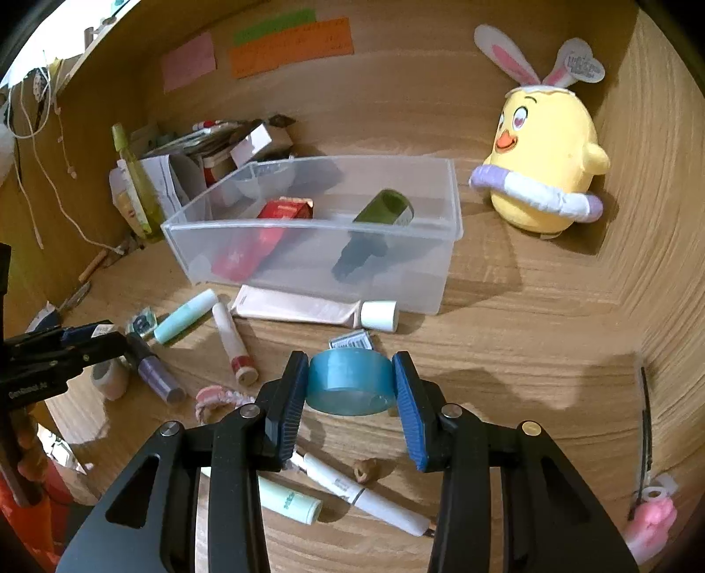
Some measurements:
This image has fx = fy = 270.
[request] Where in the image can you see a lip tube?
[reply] x=233, y=344
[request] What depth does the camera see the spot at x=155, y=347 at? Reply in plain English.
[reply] It's roughly 0.205 metres from the lens.
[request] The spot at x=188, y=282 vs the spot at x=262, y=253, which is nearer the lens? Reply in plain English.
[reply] The spot at x=262, y=253, by the look of it.
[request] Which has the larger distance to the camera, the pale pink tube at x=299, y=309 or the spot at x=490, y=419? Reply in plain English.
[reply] Probably the pale pink tube at x=299, y=309.
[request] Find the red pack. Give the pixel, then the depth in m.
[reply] x=264, y=237, 0.190 metres
